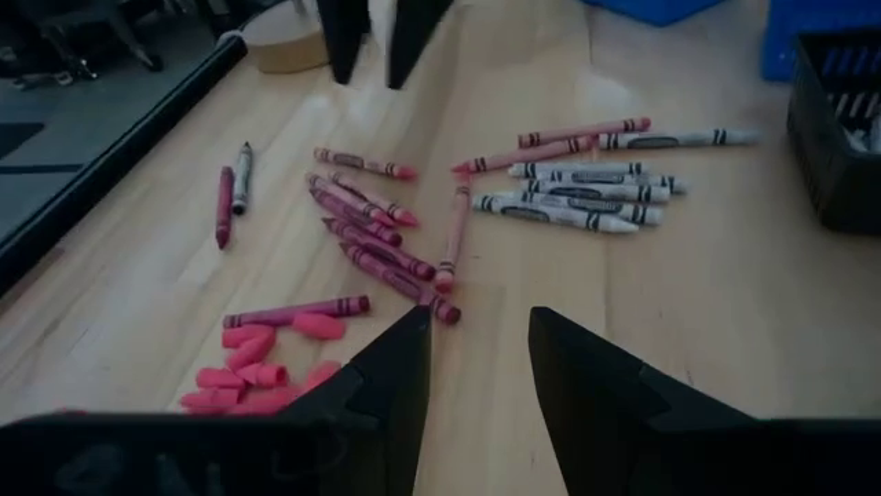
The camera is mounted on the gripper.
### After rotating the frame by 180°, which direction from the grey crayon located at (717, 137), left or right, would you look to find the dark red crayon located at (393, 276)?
Right

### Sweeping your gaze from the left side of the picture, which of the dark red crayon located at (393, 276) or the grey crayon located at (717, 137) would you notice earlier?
The dark red crayon

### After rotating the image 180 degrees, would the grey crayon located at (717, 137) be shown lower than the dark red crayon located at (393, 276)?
Yes

